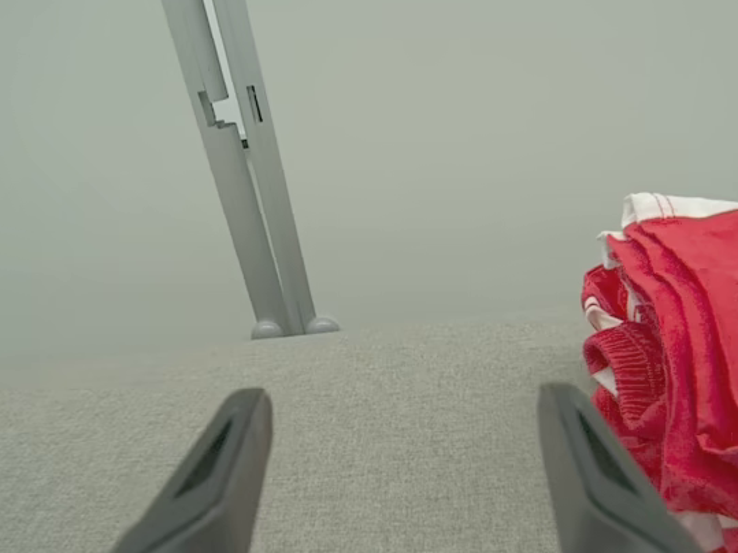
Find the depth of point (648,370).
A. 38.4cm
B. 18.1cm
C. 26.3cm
C.

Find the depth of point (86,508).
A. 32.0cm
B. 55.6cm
A.

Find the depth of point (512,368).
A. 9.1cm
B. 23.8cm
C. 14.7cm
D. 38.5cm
D.

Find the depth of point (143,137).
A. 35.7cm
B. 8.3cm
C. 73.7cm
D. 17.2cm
C.

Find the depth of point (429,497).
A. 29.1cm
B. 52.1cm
A.

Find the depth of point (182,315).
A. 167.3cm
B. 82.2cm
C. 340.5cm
B.

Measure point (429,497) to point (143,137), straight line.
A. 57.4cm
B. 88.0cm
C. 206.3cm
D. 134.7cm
A.

